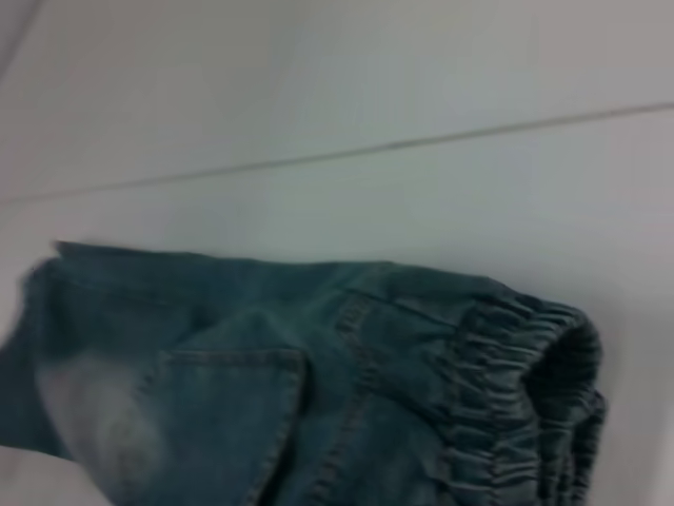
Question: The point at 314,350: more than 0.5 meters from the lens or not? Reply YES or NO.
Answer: NO

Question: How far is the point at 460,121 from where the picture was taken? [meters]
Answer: approx. 0.444 meters

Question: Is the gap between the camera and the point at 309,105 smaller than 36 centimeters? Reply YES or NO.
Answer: NO

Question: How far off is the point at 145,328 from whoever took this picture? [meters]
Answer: approx. 0.485 meters

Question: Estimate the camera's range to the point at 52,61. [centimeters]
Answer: approx. 88.8 centimeters

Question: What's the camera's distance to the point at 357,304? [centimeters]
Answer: approx. 34.4 centimeters

